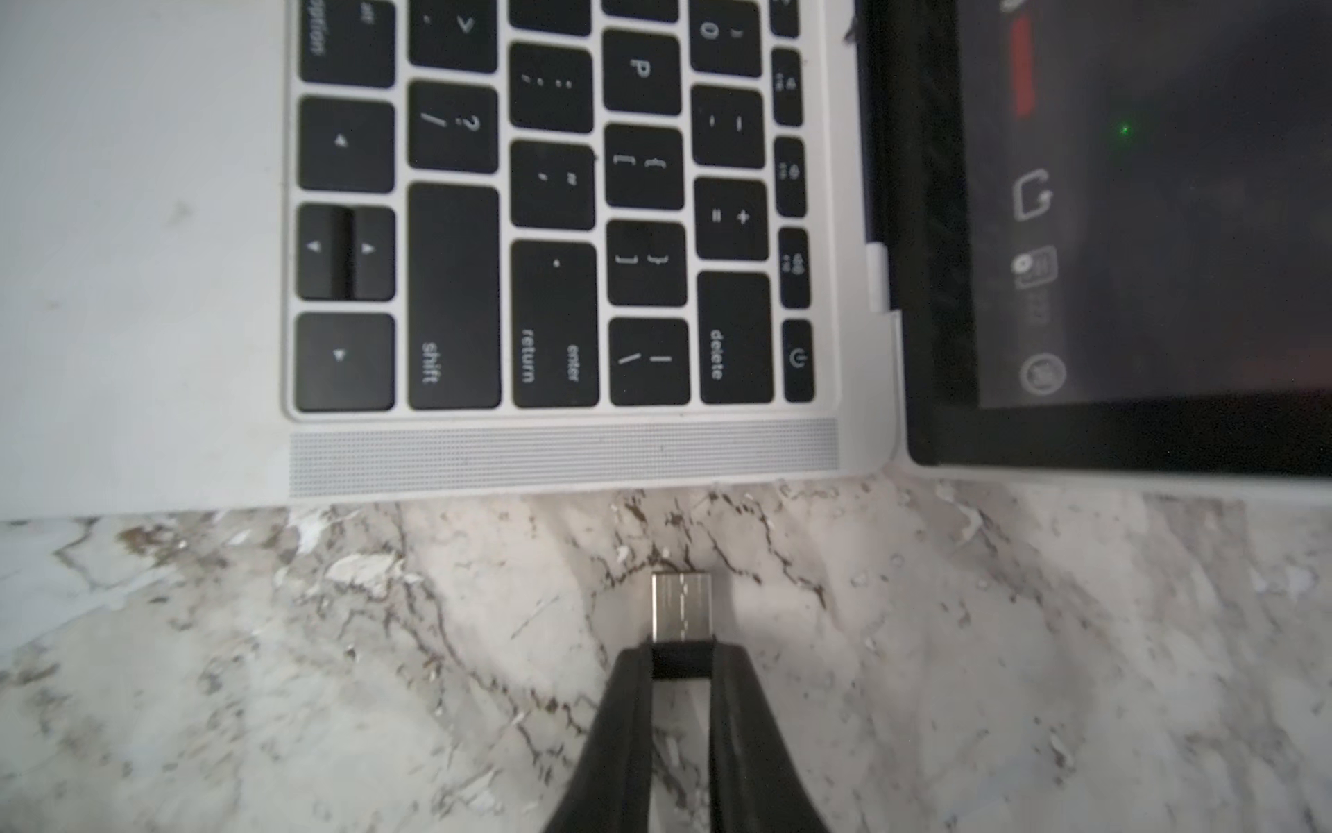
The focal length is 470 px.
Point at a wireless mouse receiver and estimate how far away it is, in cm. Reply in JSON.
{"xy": [681, 609], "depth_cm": 9.9}
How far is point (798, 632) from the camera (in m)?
0.106
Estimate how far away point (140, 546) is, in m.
0.083
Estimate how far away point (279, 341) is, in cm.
8.2
